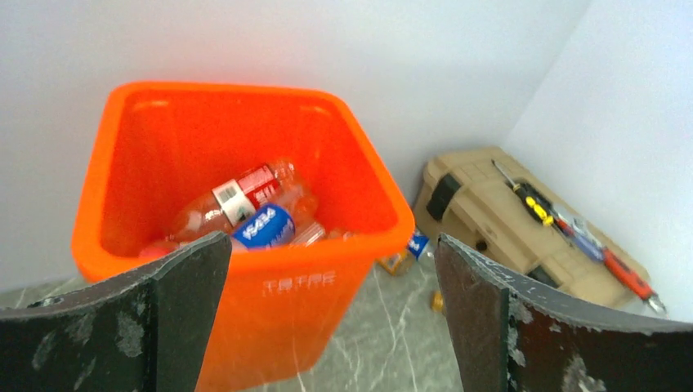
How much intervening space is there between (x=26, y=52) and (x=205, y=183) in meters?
0.26

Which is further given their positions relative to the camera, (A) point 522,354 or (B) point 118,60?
(B) point 118,60

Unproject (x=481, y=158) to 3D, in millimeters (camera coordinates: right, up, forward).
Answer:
(317, 94, 820)

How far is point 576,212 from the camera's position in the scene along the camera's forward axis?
0.79m

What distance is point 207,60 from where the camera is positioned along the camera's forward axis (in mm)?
489

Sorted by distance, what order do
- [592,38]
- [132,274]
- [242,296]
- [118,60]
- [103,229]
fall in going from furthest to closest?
[592,38] > [118,60] > [242,296] > [103,229] > [132,274]

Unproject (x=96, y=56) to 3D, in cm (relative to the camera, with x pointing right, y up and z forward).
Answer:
(-31.0, 17.6, 43.3)

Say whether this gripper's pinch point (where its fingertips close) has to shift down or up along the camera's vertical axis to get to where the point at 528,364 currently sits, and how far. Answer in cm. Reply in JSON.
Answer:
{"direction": "down", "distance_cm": 1.7}

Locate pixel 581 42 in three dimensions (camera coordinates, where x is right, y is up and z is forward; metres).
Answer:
(0.495, 0.328, 0.732)

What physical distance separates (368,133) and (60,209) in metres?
0.54

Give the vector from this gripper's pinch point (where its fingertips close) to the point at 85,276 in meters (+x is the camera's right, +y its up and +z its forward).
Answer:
(-0.183, -0.039, 0.104)

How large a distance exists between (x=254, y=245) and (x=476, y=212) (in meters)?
0.48

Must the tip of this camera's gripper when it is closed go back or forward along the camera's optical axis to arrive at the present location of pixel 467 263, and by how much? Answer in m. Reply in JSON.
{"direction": "back", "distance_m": 0.040}

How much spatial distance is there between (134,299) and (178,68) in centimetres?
48.2

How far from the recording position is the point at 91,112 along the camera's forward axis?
1.549 feet

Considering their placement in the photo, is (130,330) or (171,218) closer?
(130,330)

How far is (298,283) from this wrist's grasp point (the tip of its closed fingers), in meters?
0.23

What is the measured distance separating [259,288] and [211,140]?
0.27 metres

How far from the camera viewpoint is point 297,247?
30.6cm

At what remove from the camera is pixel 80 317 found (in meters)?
0.07

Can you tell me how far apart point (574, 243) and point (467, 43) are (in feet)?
1.40

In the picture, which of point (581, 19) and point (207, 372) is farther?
point (581, 19)

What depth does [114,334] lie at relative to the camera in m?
0.07

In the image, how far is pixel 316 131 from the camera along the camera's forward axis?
54.8 cm

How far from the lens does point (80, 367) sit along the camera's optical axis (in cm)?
6.6

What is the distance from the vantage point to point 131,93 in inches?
16.65

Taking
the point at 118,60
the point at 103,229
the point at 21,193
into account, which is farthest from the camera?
the point at 21,193
